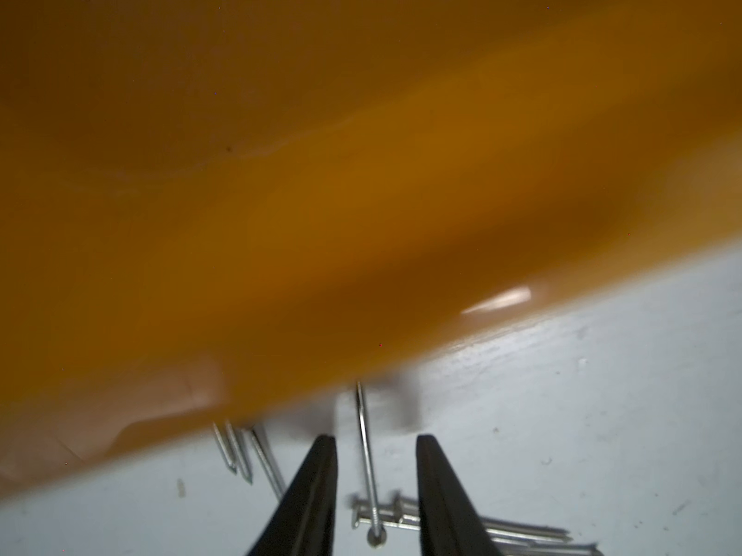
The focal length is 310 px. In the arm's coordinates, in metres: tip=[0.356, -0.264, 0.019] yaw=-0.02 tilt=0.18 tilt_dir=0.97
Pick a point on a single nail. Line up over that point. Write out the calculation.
Single nail: at (366, 462)
Where the gripper would land: (380, 433)
Gap right in the image ≈ -0.005 m
Gap up in the image ≈ -0.011 m
Image right, in the arm's axes = (cos(yaw), sin(yaw)) = (cos(-0.02), sin(-0.02)) = (1.000, -0.020)
Image up, in the arm's axes = (-sin(yaw), cos(yaw)) = (0.020, 1.000)
Move = gap right × image right + gap up × image up = -0.005 × (1.000, -0.020) + (-0.011) × (0.020, 1.000) = (-0.005, -0.011) m
New position = tip + move = (0.356, -0.264) + (-0.005, -0.011) = (0.351, -0.275) m
Length of the move = √((-0.005)² + (-0.011)²) = 0.012 m
Lined up before moving (within 0.02 m)? 0.012 < 0.02, so yes
